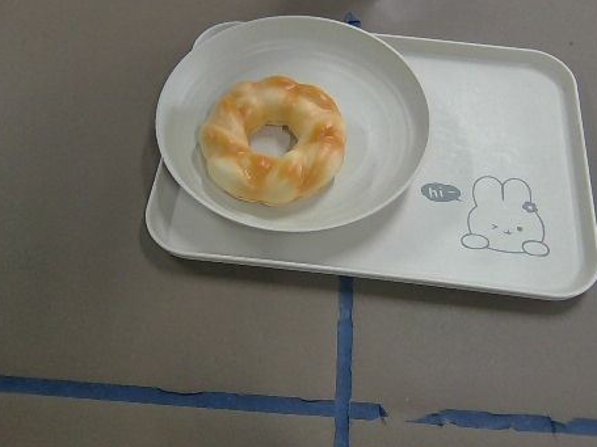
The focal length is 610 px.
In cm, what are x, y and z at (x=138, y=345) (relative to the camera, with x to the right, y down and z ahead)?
(-10.0, 7.6, 38.1)

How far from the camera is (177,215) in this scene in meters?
0.426

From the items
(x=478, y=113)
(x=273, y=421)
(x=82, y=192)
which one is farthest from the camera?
(x=478, y=113)

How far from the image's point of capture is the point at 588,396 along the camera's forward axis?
0.370 meters

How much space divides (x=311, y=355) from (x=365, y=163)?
150mm

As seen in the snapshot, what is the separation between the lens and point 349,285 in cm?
40.4

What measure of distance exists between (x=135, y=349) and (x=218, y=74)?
22.2 centimetres

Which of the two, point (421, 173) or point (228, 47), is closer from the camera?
point (421, 173)

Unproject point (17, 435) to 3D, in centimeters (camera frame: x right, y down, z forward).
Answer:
(-16.3, 12.4, 35.3)

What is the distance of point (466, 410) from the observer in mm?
364

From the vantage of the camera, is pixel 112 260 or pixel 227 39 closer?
pixel 112 260

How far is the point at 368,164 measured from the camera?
0.447 metres

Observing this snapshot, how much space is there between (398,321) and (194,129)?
0.666 feet

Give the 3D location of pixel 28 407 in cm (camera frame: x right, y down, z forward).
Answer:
(-16.1, 10.9, 36.1)

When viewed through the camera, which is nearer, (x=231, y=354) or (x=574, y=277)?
(x=231, y=354)

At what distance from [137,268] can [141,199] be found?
54mm

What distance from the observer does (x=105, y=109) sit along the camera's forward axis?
47.8cm

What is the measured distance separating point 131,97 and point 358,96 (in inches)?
7.04

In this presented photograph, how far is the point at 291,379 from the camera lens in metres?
0.372

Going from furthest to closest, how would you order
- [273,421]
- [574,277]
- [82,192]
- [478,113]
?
[478,113] > [82,192] > [574,277] > [273,421]

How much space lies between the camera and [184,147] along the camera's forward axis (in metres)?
0.441

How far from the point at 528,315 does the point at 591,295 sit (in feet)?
0.154

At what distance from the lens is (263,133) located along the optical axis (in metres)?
0.453
